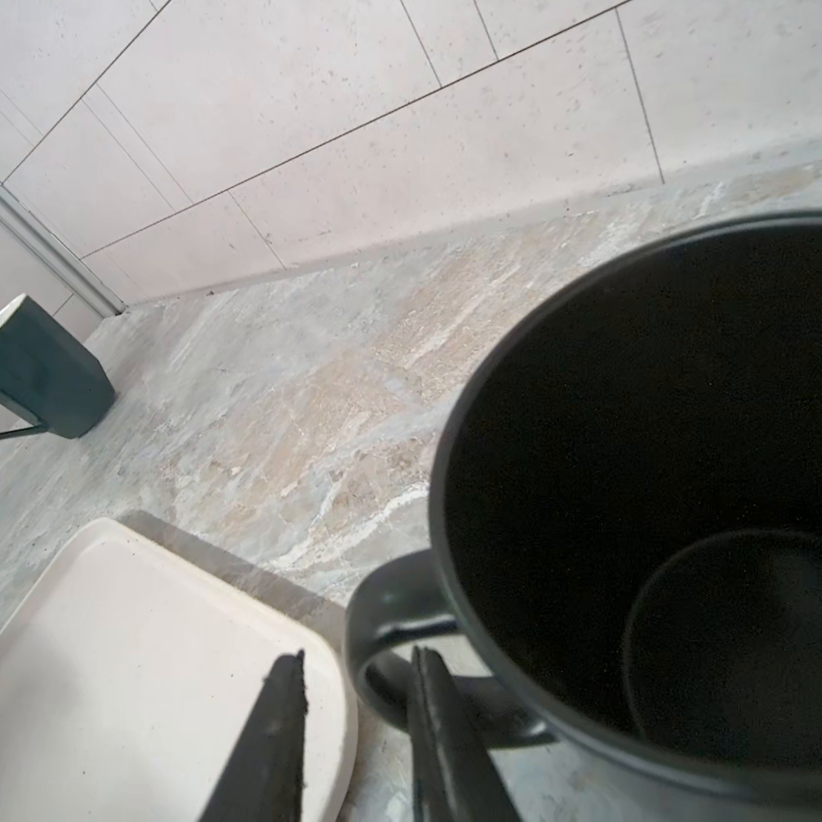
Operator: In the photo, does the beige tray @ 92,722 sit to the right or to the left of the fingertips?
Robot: left
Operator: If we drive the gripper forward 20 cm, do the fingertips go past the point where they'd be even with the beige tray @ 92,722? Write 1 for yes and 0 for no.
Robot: 1
